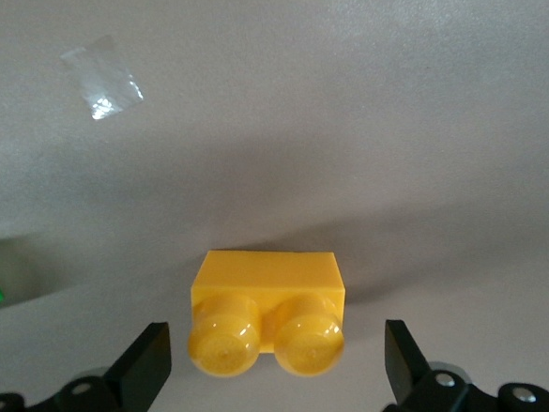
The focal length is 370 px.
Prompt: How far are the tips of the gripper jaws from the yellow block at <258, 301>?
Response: around 2.6 cm

